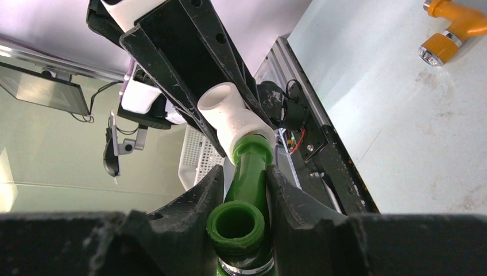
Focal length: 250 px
[request] Relative to the white fitting at (235,122), does the orange faucet at (440,47) belong to the background or the foreground of the shot?
[reply] the background
[request] If you nudge a selection box from the white fitting at (235,122) to the orange faucet at (440,47) on this image using arrow keys, do you press right or left?
[reply] right
[request] Making a collage where they overlap and the real depth order is kept, which of the orange faucet at (440,47) or the white fitting at (235,122) goes in front?
[reply] the white fitting
[request] Suppose the image were accidentally flipped horizontally. Would the white fitting at (235,122) then show up to the left or right of the orange faucet at (440,47)?
[reply] right
